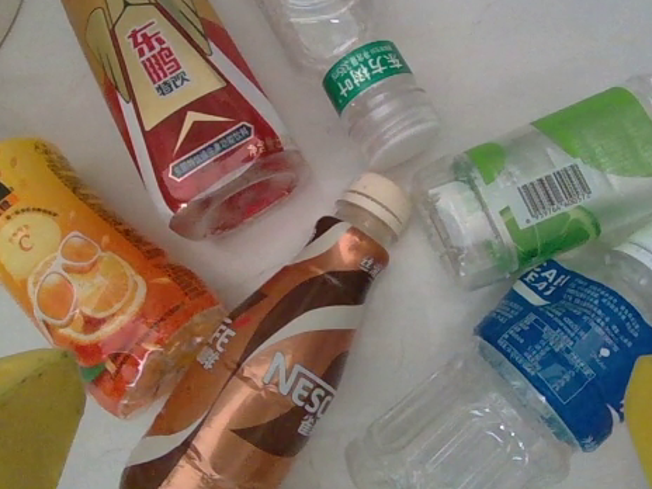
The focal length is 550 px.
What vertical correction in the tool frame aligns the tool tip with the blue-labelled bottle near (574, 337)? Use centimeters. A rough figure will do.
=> down 6
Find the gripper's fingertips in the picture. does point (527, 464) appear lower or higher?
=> lower
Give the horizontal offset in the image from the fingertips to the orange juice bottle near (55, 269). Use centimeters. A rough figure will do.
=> left 12
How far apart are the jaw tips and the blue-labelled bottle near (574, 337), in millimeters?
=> 129
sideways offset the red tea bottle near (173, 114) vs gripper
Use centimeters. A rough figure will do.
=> left 7
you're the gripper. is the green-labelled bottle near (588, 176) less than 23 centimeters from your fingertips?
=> yes
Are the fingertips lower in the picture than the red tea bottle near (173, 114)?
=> yes
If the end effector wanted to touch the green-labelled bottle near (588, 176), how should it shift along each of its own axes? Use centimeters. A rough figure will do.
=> right 9, down 2, forward 12
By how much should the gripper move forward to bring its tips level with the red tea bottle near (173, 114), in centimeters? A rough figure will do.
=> 15
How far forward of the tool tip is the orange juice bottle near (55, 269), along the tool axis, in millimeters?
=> 113
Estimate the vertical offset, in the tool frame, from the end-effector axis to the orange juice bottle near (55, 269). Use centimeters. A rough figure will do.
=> down 6
